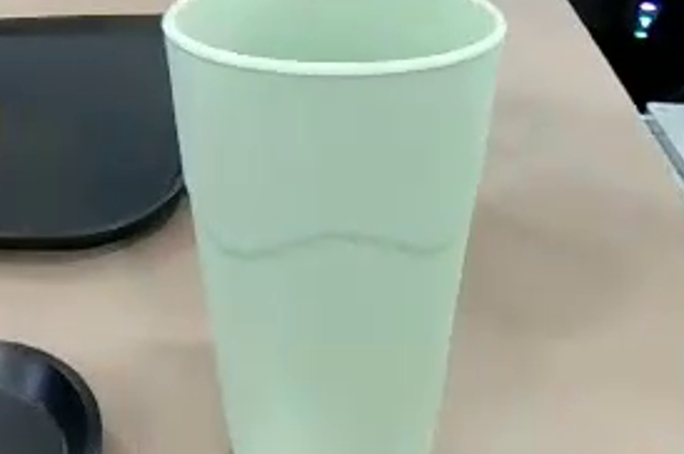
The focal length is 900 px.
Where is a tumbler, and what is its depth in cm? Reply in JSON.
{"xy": [330, 248], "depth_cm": 21.5}
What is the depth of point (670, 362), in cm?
36.3
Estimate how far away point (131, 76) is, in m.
0.605
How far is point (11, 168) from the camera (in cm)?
48.4
